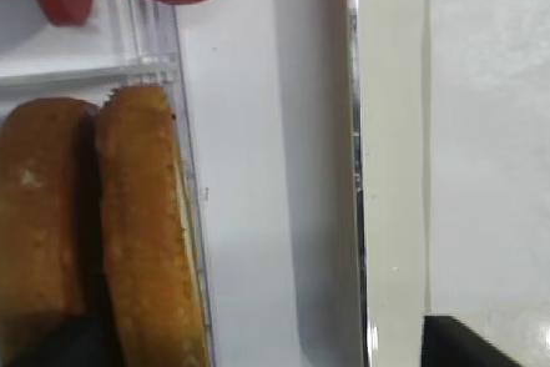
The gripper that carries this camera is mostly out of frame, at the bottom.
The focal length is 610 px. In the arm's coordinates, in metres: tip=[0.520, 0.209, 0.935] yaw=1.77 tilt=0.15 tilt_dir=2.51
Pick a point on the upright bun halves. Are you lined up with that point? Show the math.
Upright bun halves: at (154, 267)
Going straight down, the gripper lands at: (225, 212)
Gap right in the image ≈ -0.021 m
Gap up in the image ≈ 0.016 m, ignoring height (the point only appears below the landing spot because of the viewpoint)
Image right, in the arm's axes = (cos(yaw), sin(yaw)) = (cos(1.77), sin(1.77)) = (-0.198, 0.980)
Image up, in the arm's axes = (-sin(yaw), cos(yaw)) = (-0.980, -0.198)
Move = gap right × image right + gap up × image up = -0.021 × (-0.198, 0.980) + 0.016 × (-0.980, -0.198) = (-0.012, -0.024) m
Target = tip + move = (0.520, 0.209) + (-0.012, -0.024) = (0.508, 0.185) m
Distance to move = √((-0.012)² + (-0.024)²) = 0.027 m
Lined up (within 0.02 m)? 0.027 ≥ 0.02, so no
